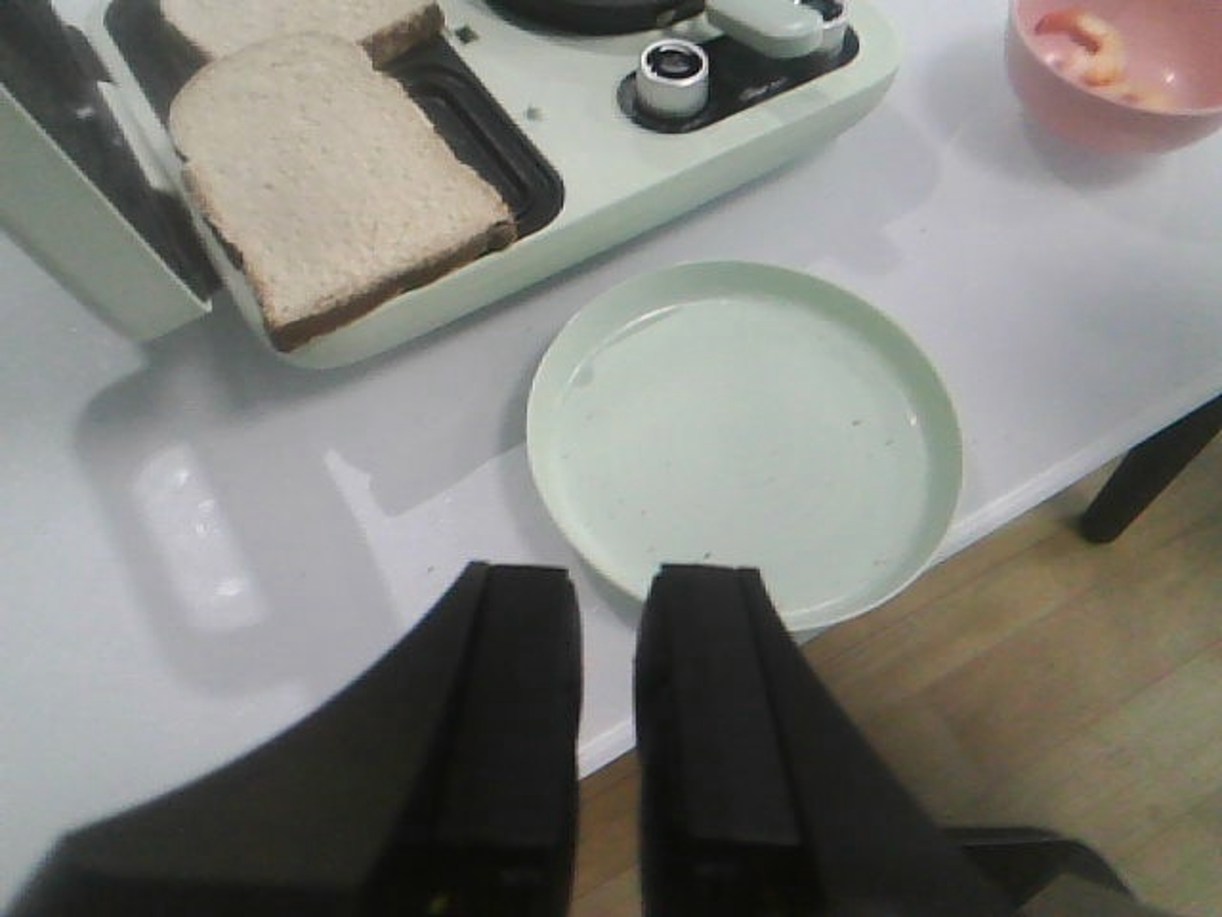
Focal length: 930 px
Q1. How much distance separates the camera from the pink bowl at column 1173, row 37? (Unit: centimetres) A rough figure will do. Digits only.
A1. 52

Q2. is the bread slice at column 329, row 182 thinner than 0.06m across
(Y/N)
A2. N

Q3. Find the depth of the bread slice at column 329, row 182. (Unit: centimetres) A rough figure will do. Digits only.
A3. 39

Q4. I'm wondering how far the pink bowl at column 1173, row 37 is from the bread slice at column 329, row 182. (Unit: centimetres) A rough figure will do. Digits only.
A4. 46

